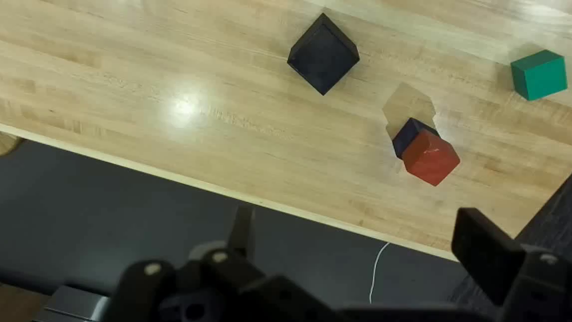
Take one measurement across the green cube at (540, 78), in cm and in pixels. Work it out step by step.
Actual size ~ 5.7 cm
Edges: (532, 55), (547, 95)
Size in pixels = sqrt((547 - 532)**2 + (95 - 55)**2) = 43 px
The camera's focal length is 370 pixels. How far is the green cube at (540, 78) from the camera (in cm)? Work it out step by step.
Depth = focal length * actual size / size in pixels = 370 * 5.7 / 43 = 49.0 cm
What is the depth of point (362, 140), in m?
0.593
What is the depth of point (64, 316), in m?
2.243
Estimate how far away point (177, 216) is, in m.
1.953
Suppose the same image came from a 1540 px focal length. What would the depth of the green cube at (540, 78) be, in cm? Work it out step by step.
Depth = focal length * actual size / size in pixels = 1540 * 5.7 / 43 = 204.1 cm
